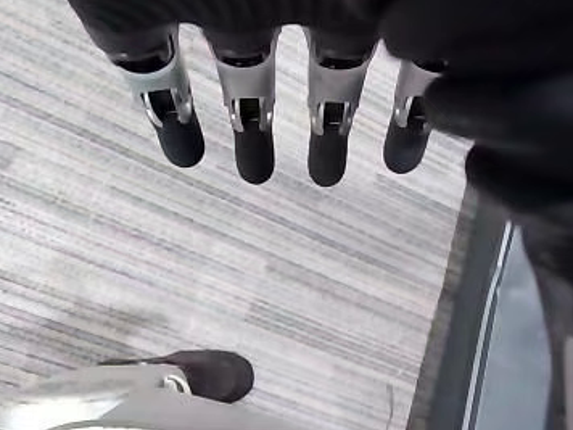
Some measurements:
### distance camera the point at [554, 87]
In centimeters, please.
5.7 cm

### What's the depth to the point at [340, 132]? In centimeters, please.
17.2 cm

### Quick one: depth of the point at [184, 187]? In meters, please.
0.625 m

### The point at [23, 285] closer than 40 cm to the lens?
no

